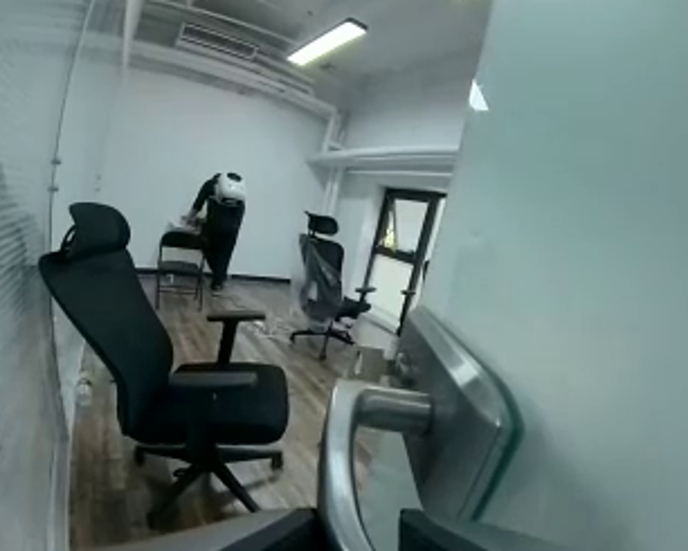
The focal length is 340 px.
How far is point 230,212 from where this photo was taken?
3.214 meters

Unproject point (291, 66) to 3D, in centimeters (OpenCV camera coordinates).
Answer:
(-59.5, -236.4, 363.4)

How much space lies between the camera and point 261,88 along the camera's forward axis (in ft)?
12.069

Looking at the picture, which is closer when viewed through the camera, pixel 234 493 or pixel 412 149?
pixel 234 493

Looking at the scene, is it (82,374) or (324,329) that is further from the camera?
(324,329)

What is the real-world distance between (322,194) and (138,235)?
2.279 meters

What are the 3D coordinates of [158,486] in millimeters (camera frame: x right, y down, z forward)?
(-745, 796, 1071)

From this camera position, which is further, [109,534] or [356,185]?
[356,185]

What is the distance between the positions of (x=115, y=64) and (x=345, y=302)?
9.923ft

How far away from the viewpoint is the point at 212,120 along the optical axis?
142.92 inches

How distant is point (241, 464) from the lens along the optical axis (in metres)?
1.316

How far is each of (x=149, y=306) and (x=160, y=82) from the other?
10.457 ft

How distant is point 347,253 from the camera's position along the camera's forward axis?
4232 mm

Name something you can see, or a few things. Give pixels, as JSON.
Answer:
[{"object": "single handle", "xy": [340, 462]}]

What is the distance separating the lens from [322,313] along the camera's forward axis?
2.543 metres

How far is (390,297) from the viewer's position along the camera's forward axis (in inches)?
156.23

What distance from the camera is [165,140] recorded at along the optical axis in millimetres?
3406

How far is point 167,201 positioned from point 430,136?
9.280ft
